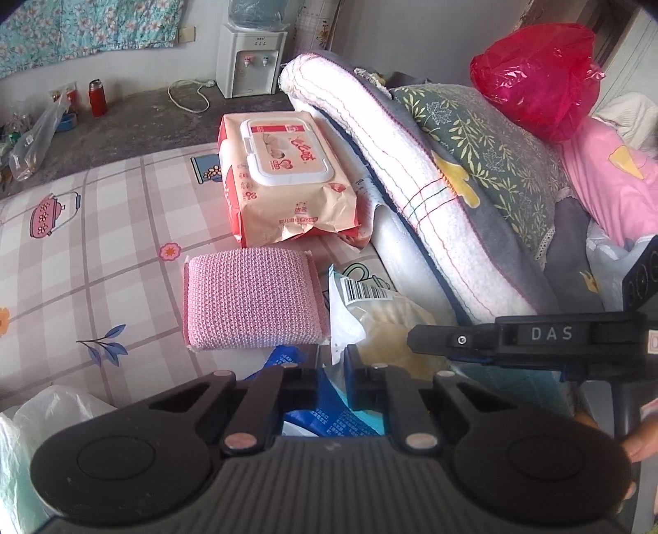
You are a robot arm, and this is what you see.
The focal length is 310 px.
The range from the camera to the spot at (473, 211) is 26.1 cm.
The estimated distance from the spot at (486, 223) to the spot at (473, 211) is 1.6 cm.
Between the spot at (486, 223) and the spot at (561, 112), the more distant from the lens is the spot at (561, 112).
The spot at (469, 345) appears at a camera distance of 15.9 cm.
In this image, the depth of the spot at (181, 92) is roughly 120.4 cm.
